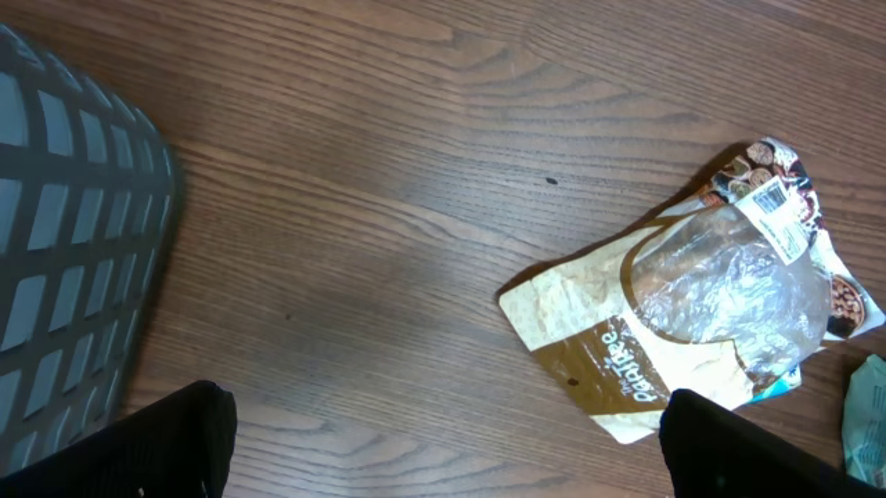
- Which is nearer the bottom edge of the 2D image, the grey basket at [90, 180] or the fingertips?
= the fingertips
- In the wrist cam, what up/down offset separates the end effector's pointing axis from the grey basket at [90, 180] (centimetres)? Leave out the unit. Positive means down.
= -1.8
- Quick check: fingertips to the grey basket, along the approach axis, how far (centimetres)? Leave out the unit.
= 10.6
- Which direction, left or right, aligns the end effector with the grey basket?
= left
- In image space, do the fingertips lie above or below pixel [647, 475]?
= above
